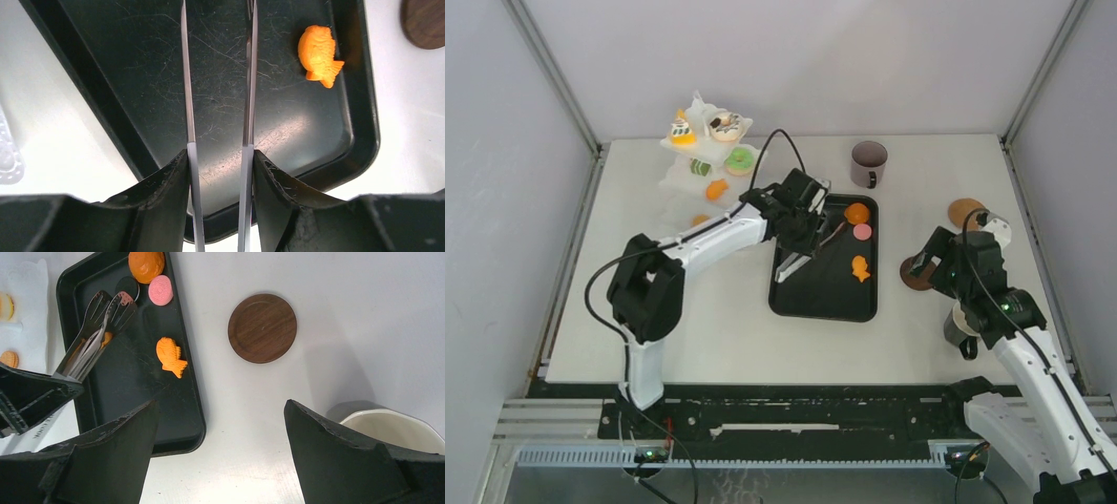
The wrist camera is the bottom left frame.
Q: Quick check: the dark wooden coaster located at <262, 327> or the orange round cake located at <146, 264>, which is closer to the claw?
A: Checking the dark wooden coaster located at <262, 327> against the orange round cake located at <146, 264>, the one nearer my gripper is the dark wooden coaster.
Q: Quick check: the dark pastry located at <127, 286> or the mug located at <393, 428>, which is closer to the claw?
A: Checking the dark pastry located at <127, 286> against the mug located at <393, 428>, the one nearer my gripper is the mug.
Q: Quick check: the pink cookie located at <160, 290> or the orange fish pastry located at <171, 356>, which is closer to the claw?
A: Checking the pink cookie located at <160, 290> against the orange fish pastry located at <171, 356>, the one nearer my gripper is the orange fish pastry.
